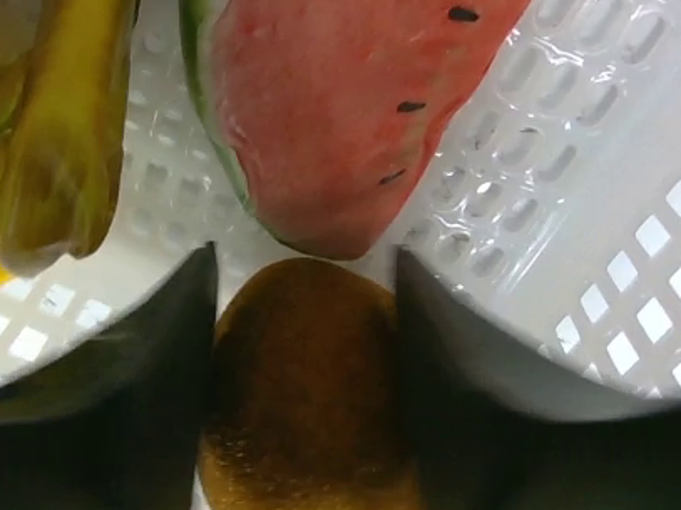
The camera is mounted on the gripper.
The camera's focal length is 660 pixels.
1. Please find the distance between the white basket at pixel [634, 196] and the gripper's fingertips.
Options: 156 millimetres | 72 millimetres | 336 millimetres
72 millimetres
